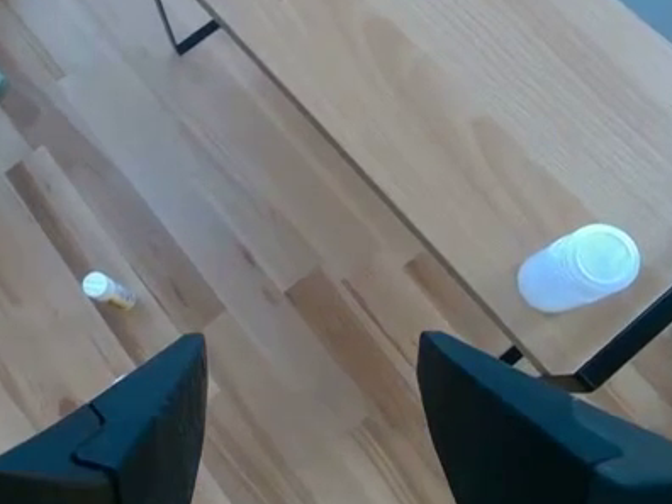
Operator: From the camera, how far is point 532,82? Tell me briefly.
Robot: Point 532,82 lies at roughly 34.9 cm from the camera.
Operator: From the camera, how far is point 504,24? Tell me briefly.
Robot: Point 504,24 lies at roughly 35.9 cm from the camera.
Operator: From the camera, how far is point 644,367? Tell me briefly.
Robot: Point 644,367 lies at roughly 45.8 cm from the camera.
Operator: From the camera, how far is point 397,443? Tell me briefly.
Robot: Point 397,443 lies at roughly 43.2 cm from the camera.
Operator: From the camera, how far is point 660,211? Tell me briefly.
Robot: Point 660,211 lies at roughly 32.9 cm from the camera.
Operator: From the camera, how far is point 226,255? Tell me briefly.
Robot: Point 226,255 lies at roughly 46.2 cm from the camera.
